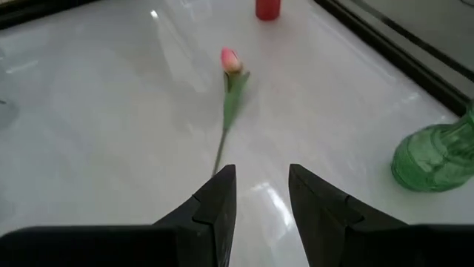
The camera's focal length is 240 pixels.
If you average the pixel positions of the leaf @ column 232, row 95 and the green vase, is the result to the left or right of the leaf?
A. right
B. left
A

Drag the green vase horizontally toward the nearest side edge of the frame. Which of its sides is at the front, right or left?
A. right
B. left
A

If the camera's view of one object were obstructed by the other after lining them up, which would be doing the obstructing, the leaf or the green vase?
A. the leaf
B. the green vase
B

